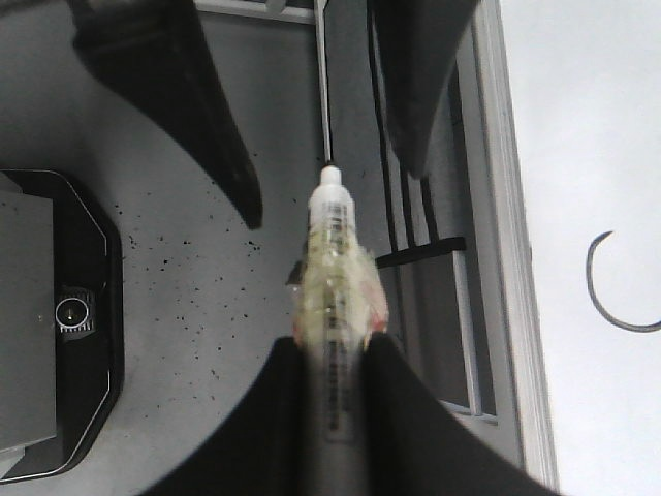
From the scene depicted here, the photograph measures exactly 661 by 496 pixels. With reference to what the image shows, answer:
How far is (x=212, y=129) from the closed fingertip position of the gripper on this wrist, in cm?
6.5

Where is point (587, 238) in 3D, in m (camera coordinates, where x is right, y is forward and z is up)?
(0.145, 0.293, -0.001)

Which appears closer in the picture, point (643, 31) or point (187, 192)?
point (643, 31)

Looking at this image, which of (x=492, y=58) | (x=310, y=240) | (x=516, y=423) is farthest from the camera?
(x=492, y=58)

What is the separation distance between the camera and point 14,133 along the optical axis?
96.2cm

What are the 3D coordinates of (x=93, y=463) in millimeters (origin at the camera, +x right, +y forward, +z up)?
(-438, 926, -410)

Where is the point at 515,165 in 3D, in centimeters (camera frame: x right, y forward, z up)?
(11.5, 32.3, 4.5)

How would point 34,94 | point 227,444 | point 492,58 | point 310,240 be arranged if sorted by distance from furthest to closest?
point 34,94 → point 492,58 → point 310,240 → point 227,444

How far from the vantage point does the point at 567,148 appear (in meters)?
0.303

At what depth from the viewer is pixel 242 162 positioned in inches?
5.26

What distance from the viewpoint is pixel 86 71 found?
102.3 centimetres

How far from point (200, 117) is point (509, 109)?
0.260m

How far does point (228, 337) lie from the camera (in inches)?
40.73

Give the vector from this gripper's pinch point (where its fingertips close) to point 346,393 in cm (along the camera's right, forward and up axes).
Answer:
(0.2, -2.1, 0.2)

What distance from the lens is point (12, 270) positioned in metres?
0.670

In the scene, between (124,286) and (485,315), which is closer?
(485,315)

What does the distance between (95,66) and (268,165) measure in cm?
102.6

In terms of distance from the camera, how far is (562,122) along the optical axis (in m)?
0.306

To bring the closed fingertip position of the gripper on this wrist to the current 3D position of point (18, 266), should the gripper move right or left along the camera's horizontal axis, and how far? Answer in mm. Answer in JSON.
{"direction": "left", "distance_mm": 425}

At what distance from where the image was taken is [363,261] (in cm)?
13.6

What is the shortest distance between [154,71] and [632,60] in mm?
277

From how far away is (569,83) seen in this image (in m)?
0.305

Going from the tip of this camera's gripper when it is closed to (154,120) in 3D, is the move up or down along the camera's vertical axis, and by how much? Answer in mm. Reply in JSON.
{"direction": "up", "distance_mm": 58}

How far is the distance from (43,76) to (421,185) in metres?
0.873

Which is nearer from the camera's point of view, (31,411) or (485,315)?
(485,315)

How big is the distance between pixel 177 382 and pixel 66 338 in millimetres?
251

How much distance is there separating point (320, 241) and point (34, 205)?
2.451 ft
